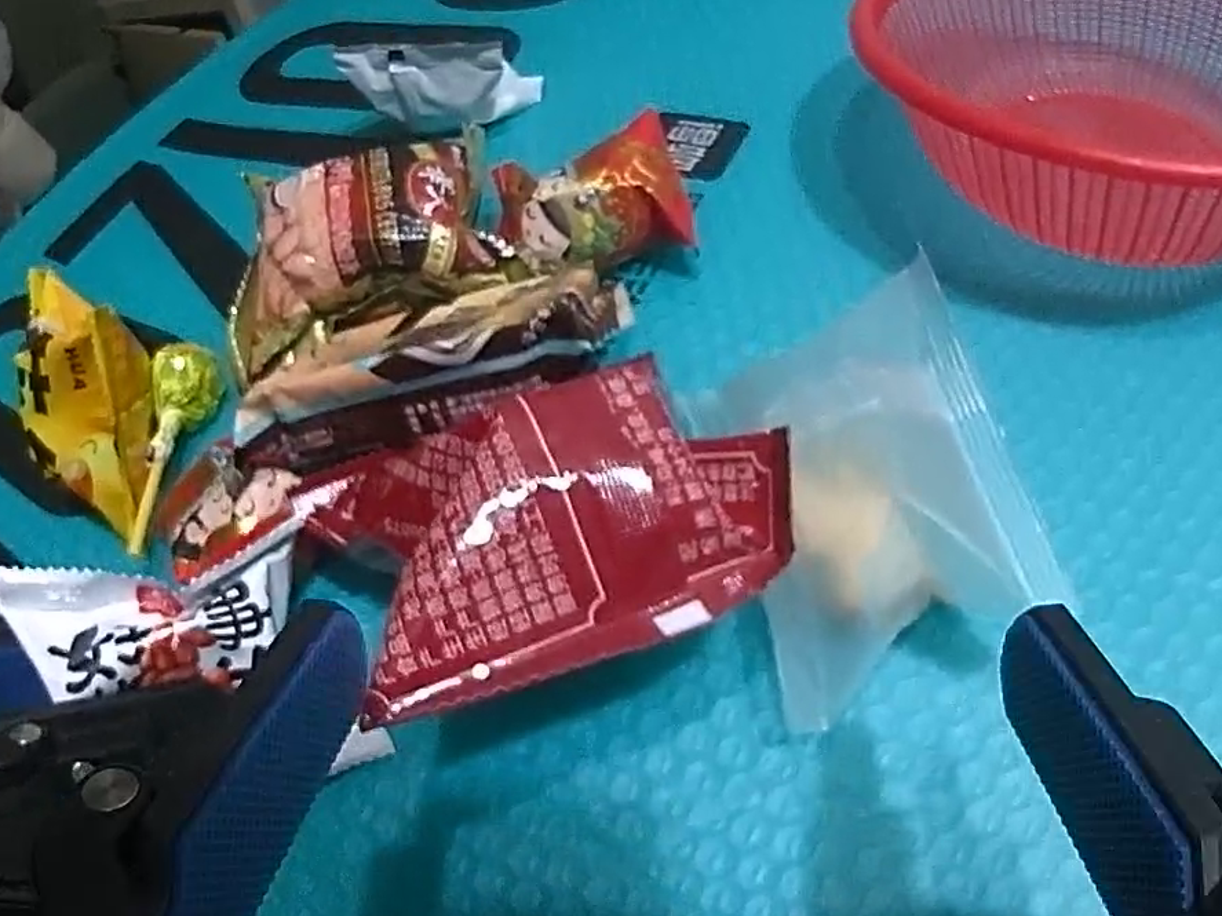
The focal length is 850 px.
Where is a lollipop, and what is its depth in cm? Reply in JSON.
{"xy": [186, 394], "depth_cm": 22.6}
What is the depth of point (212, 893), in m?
0.062
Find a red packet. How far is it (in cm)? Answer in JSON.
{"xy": [562, 547], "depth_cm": 13.5}
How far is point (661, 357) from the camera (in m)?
0.238
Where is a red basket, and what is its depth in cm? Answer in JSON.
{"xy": [1115, 91], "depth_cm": 29.9}
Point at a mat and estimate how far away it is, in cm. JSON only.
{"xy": [1182, 475], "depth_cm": 18.6}
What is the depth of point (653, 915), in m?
0.141
